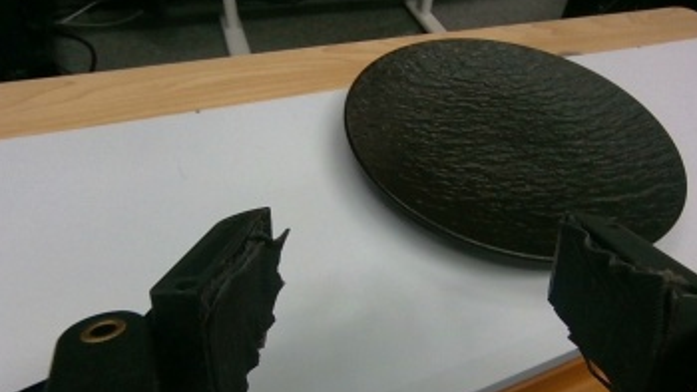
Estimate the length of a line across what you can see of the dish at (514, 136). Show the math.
Actual span ≈ 20.4 cm
Edge pixels: (345, 103), (683, 199)
Apparent span = √((683 - 345)² + (199 - 103)²) = 351 px
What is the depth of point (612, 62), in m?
0.38
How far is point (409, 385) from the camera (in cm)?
18.3
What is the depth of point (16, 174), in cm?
23.6
